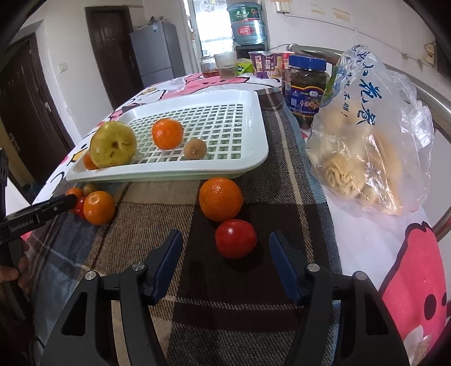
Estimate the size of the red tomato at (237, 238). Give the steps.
Real span ≈ 3.0 cm
Edges: (215, 242), (256, 235)
Apparent span = √((256 − 215)² + (242 − 235)²) = 42 px
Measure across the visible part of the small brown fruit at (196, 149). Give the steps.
Real span ≈ 2.7 cm
Edges: (183, 149), (206, 149)
Apparent span = 206 − 183 = 23 px
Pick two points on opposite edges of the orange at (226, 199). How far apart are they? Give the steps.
Real span ≈ 3.7 cm
Edges: (199, 199), (243, 199)
Apparent span = 243 − 199 = 44 px
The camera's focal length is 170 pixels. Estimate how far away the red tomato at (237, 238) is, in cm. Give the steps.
Distance from the camera = focal length × real span ÷ apparent span = 170 × 3.0 ÷ 42 = 12.1 cm
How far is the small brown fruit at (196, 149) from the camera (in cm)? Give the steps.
Distance from the camera = focal length × real span ÷ apparent span = 170 × 2.7 ÷ 23 = 20.0 cm
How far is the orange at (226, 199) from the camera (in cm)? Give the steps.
Distance from the camera = focal length × real span ÷ apparent span = 170 × 3.7 ÷ 44 = 14.3 cm
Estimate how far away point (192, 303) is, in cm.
10.5
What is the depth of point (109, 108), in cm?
152.7
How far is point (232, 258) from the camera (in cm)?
11.9
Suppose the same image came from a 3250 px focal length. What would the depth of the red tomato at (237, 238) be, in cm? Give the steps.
Distance from the camera = focal length × real span ÷ apparent span = 3250 × 3.0 ÷ 42 = 232.1 cm
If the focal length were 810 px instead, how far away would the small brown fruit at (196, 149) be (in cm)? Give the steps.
Distance from the camera = focal length × real span ÷ apparent span = 810 × 2.7 ÷ 23 = 95.1 cm
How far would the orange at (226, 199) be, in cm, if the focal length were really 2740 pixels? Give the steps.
Distance from the camera = focal length × real span ÷ apparent span = 2740 × 3.7 ÷ 44 = 230.4 cm
